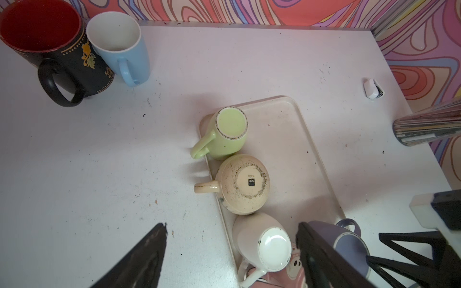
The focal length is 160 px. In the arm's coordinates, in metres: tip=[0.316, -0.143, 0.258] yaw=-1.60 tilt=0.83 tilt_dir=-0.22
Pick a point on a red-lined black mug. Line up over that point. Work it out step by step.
Red-lined black mug: pixel (42, 26)
Spot straight below the gripper: (204, 212)
Gap right in the image ≈ -0.300 m
Gap up in the image ≈ 0.288 m
Image right, in the arm's axes = (cos(yaw), sin(yaw)) = (cos(-1.60), sin(-1.60)) = (-0.029, -1.000)
Image up, in the arm's axes = (-sin(yaw), cos(yaw)) = (1.000, -0.029)
Move = gap right × image right + gap up × image up = -0.300 × (-0.029, -1.000) + 0.288 × (1.000, -0.029) = (0.297, 0.292) m
Target = tip + move = (0.316, -0.143) + (0.297, 0.292) = (0.613, 0.149) m
Length of the move = √(0.297² + 0.292²) = 0.417 m
Lined up already (within 0.02 m)? 0.417 ≥ 0.02, so no
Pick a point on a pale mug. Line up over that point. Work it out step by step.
Pale mug: pixel (240, 184)
Spot straight below the gripper: (204, 212)
Gap right in the image ≈ 0.051 m
Gap up in the image ≈ 0.044 m
Image right, in the arm's axes = (cos(yaw), sin(yaw)) = (cos(-1.60), sin(-1.60)) = (-0.029, -1.000)
Image up, in the arm's axes = (-sin(yaw), cos(yaw)) = (1.000, -0.029)
Move = gap right × image right + gap up × image up = 0.051 × (-0.029, -1.000) + 0.044 × (1.000, -0.029) = (0.043, -0.052) m
Target = tip + move = (0.316, -0.143) + (0.043, -0.052) = (0.359, -0.195) m
Length of the move = √(0.043² + (-0.052)²) = 0.067 m
Lined up already (within 0.02 m)? 0.067 ≥ 0.02, so no
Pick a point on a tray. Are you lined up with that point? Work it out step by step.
Tray: pixel (279, 142)
Spot straight below the gripper: (204, 212)
Gap right in the image ≈ 0.175 m
Gap up in the image ≈ 0.148 m
Image right, in the arm's axes = (cos(yaw), sin(yaw)) = (cos(-1.60), sin(-1.60)) = (-0.029, -1.000)
Image up, in the arm's axes = (-sin(yaw), cos(yaw)) = (1.000, -0.029)
Move = gap right × image right + gap up × image up = 0.175 × (-0.029, -1.000) + 0.148 × (1.000, -0.029) = (0.143, -0.179) m
Target = tip + move = (0.316, -0.143) + (0.143, -0.179) = (0.459, -0.322) m
Length of the move = √(0.143² + (-0.179)²) = 0.229 m
Lined up (within 0.02 m)? 0.229 ≥ 0.02, so no
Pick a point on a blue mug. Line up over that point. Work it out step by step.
Blue mug: pixel (114, 35)
Spot straight below the gripper: (204, 212)
Gap right in the image ≈ -0.192 m
Gap up in the image ≈ 0.302 m
Image right, in the arm's axes = (cos(yaw), sin(yaw)) = (cos(-1.60), sin(-1.60)) = (-0.029, -1.000)
Image up, in the arm's axes = (-sin(yaw), cos(yaw)) = (1.000, -0.029)
Move = gap right × image right + gap up × image up = -0.192 × (-0.029, -1.000) + 0.302 × (1.000, -0.029) = (0.308, 0.183) m
Target = tip + move = (0.316, -0.143) + (0.308, 0.183) = (0.624, 0.040) m
Length of the move = √(0.308² + 0.183²) = 0.358 m
Lined up already (within 0.02 m)? 0.358 ≥ 0.02, so no
